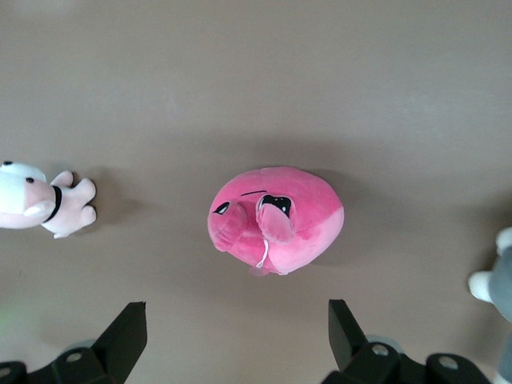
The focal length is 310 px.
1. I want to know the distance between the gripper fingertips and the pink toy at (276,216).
about 15.8cm
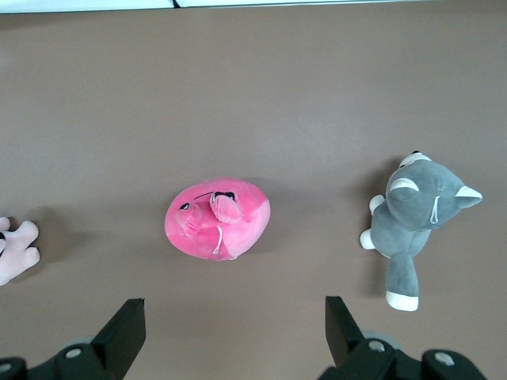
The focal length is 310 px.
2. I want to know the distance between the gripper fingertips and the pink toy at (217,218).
about 30.3cm
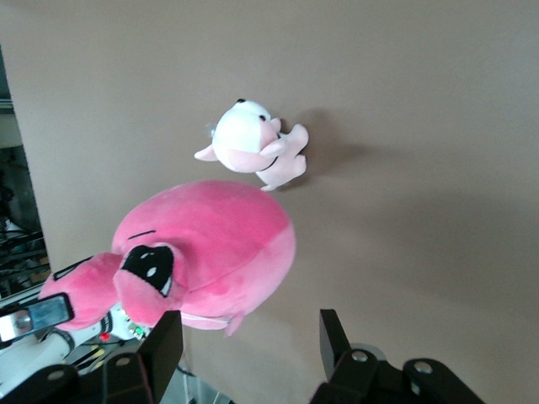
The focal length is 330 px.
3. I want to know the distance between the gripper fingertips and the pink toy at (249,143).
about 36.1cm
